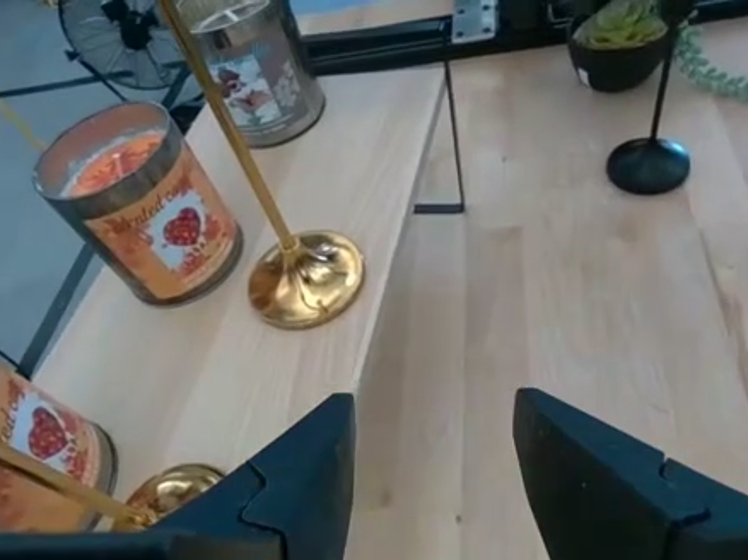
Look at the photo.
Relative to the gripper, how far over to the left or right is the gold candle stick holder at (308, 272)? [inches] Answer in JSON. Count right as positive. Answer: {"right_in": -1.9}
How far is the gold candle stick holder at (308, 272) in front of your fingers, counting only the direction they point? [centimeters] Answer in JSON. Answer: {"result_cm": 18.5}
